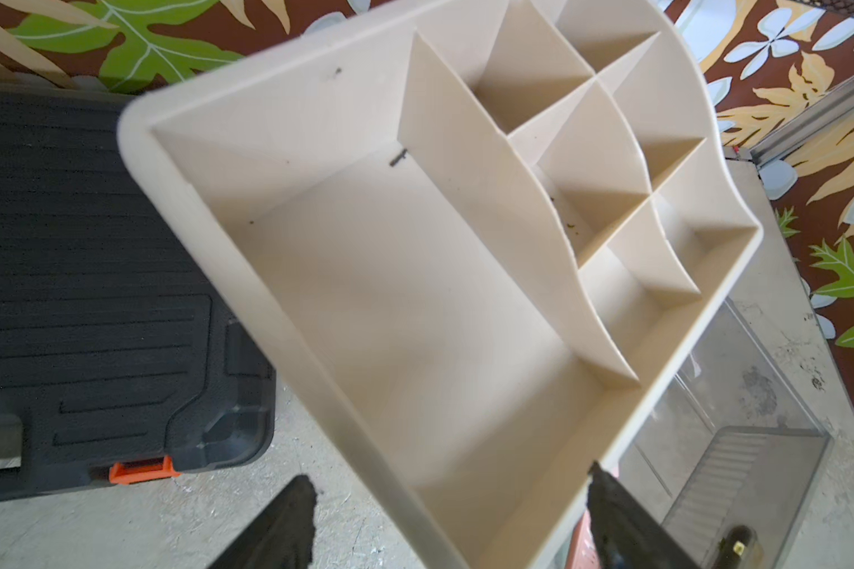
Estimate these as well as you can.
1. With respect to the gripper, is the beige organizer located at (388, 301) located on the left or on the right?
left
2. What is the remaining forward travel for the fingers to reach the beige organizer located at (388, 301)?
6.5 cm
